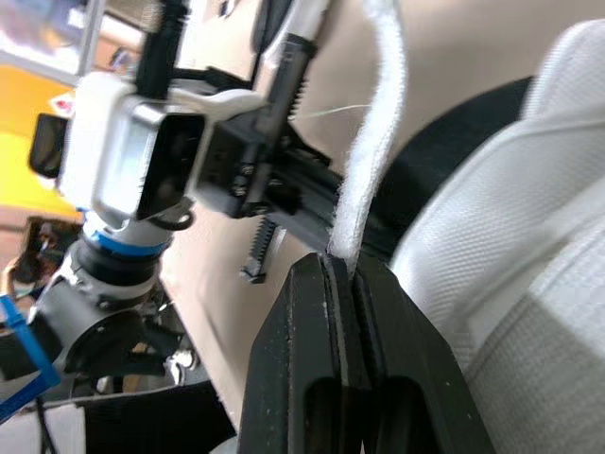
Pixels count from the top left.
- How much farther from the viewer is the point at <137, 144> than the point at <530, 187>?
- 24 millimetres
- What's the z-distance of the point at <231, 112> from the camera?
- 178 millimetres
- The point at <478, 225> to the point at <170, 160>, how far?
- 110 millimetres
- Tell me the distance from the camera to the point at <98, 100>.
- 118 millimetres
